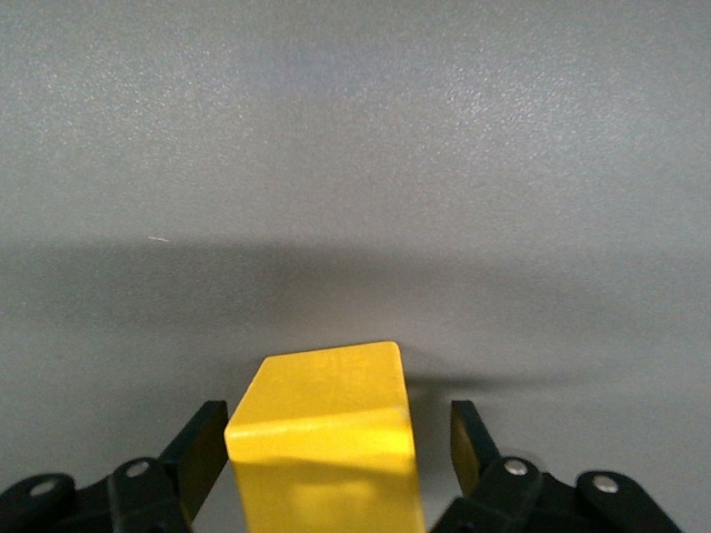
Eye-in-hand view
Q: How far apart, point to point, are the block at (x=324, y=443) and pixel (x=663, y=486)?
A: About 0.152 m, straight-line.
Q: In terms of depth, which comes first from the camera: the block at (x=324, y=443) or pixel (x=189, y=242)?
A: Closer: the block at (x=324, y=443)
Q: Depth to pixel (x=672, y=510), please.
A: The depth is 0.172 m.
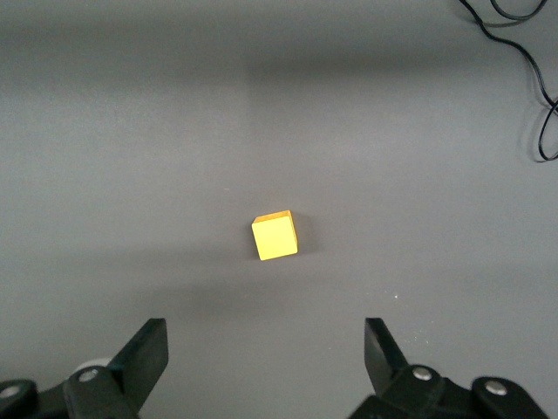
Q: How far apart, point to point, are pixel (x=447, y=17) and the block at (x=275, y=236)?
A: About 0.365 m, straight-line.
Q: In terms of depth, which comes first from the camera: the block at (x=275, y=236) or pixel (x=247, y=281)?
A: Closer: the block at (x=275, y=236)
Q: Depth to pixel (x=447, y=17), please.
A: The depth is 0.438 m.
